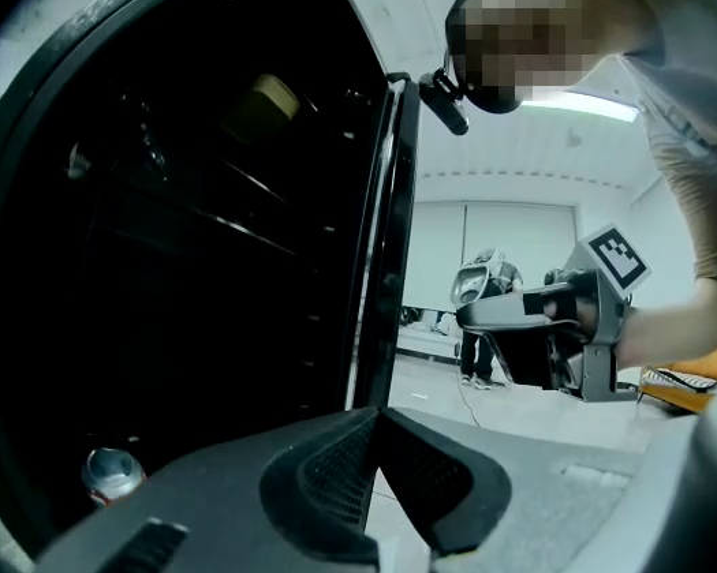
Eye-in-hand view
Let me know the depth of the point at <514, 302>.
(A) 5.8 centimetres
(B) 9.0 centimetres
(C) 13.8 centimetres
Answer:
C
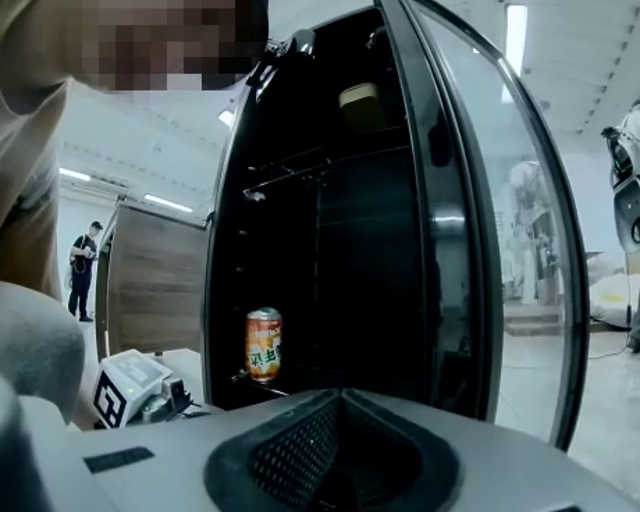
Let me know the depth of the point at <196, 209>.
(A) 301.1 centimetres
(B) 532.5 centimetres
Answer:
B
